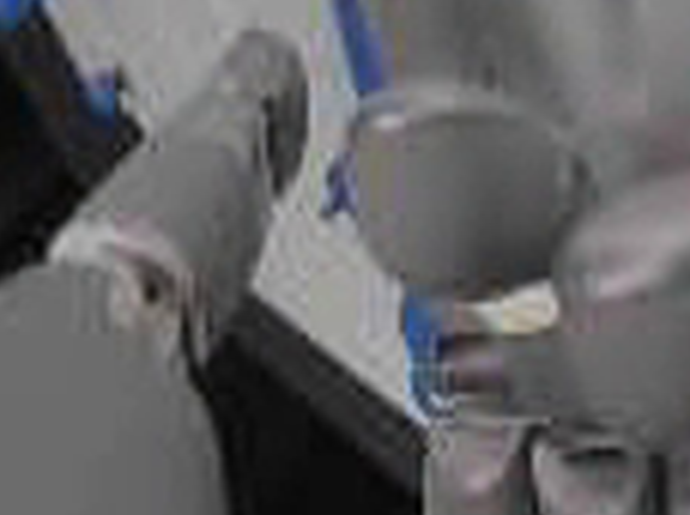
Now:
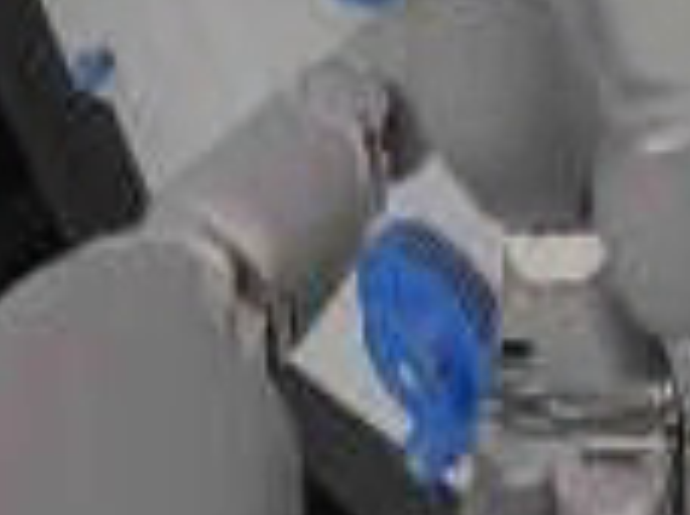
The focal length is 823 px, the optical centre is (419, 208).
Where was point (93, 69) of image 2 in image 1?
[110, 94]
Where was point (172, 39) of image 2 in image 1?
[193, 77]
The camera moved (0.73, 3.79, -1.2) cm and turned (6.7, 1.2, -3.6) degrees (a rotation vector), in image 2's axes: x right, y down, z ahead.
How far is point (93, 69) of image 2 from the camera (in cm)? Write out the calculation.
In image 1: (110, 94)
Lens distortion: too large to triangulate
Estimated depth ≈ 31.9 cm
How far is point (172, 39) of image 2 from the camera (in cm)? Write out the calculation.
In image 1: (193, 77)
Lens distortion: too large to triangulate
Estimated depth ≈ 27.0 cm
